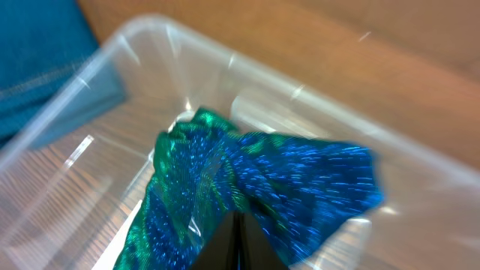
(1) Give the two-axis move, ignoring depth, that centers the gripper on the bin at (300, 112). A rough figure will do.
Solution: 4 centimetres to the right and 1 centimetre up, then it's aligned.
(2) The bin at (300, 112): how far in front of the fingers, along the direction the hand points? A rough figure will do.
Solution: Approximately 9 centimetres.
